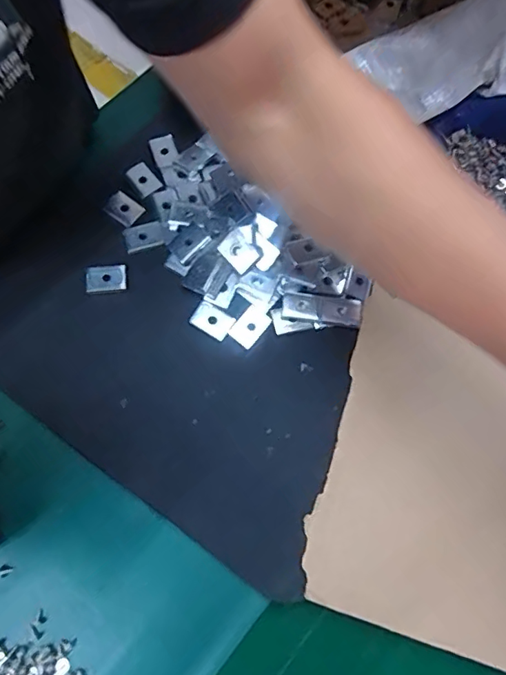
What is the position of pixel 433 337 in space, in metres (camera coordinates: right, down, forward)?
(0.131, 0.000, 0.359)

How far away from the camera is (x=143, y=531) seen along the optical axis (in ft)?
1.030

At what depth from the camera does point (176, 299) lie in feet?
1.167

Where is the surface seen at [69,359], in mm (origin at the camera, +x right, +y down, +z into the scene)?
(-129, 15, 347)

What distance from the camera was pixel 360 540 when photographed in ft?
1.013

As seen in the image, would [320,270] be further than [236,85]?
Yes

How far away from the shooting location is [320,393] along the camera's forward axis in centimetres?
34.1

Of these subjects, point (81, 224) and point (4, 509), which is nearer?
point (4, 509)

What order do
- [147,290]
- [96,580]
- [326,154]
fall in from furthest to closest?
[147,290] > [96,580] > [326,154]

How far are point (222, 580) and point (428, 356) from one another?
20.5 cm

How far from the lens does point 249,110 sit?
258 millimetres

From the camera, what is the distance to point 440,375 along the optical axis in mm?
354

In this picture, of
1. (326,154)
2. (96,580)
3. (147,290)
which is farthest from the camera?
(147,290)

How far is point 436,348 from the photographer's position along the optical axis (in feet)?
1.171

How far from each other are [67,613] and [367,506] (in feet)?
0.640

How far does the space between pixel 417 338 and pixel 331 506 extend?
0.442 ft

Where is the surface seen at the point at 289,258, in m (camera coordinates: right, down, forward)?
(0.026, -0.056, 0.354)

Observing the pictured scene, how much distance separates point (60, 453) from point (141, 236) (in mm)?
164

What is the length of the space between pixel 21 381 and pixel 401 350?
26.7 cm

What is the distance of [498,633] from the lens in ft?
0.972

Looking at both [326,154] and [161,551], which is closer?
[326,154]

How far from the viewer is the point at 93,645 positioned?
29.4cm

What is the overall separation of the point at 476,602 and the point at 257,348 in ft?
0.685
